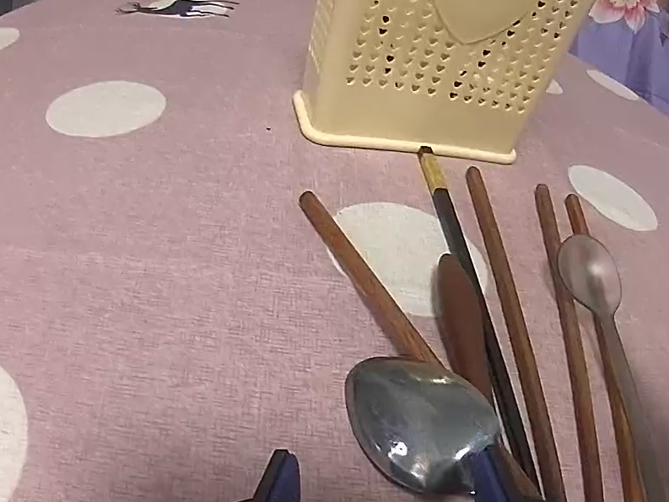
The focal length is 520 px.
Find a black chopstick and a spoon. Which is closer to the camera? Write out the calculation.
Black chopstick: at (445, 209), depth ≈ 24.2 cm
Spoon: at (417, 418), depth ≈ 15.3 cm
Depths: 15.3 < 24.2
Answer: spoon
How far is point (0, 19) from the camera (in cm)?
29.9
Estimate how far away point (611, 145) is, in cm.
38.9
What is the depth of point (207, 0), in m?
0.39
